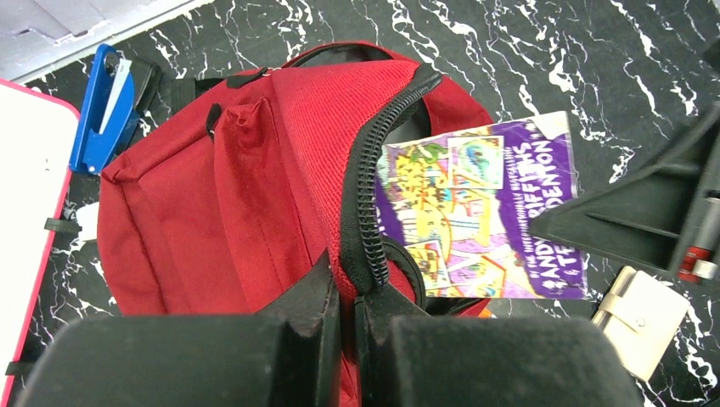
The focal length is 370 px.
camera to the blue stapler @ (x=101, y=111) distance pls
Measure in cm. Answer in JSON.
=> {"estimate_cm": 41.3}
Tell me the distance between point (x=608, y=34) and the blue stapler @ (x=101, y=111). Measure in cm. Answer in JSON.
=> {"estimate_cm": 62.8}
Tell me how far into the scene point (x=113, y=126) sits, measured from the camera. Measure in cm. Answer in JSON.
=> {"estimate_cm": 41.0}
